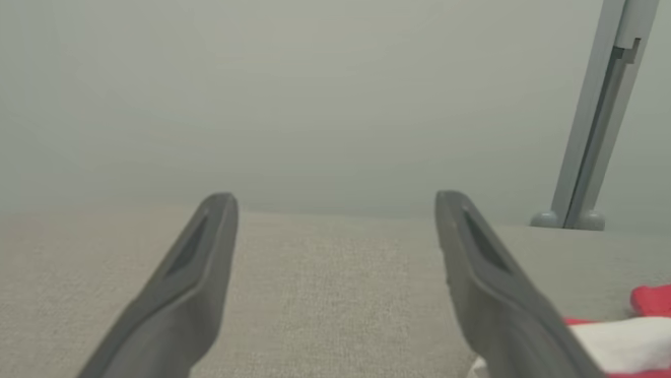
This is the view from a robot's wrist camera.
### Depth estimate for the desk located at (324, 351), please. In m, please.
0.293

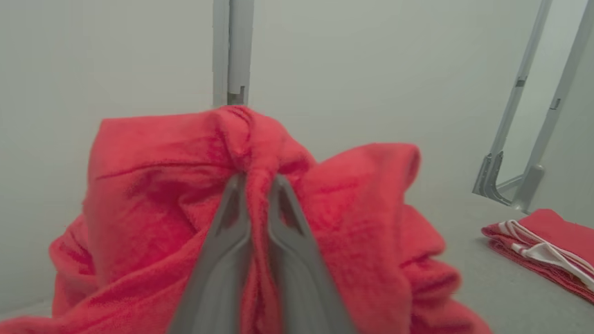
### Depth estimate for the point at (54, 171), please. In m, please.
0.480

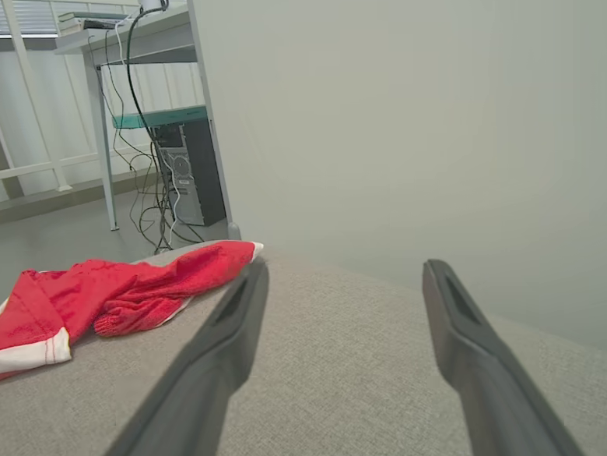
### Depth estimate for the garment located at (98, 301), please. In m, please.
0.344

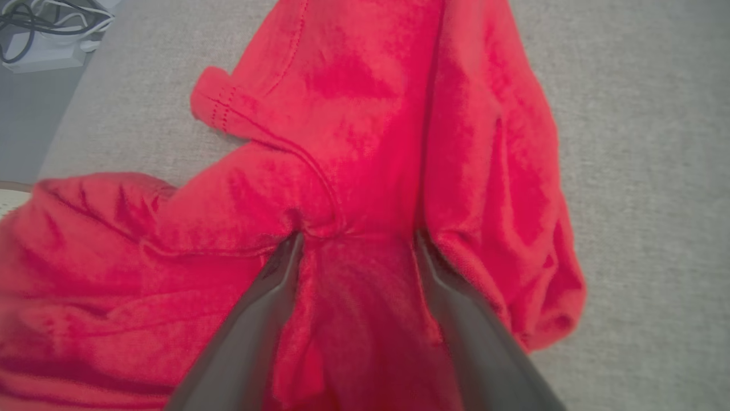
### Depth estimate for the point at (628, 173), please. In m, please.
0.115

